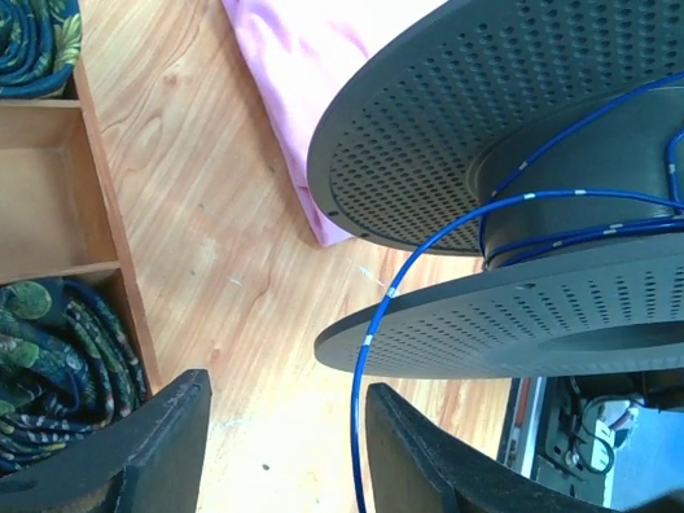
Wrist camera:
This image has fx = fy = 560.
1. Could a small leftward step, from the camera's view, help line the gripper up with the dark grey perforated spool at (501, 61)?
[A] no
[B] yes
A
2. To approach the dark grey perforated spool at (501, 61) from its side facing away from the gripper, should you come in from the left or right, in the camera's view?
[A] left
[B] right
B
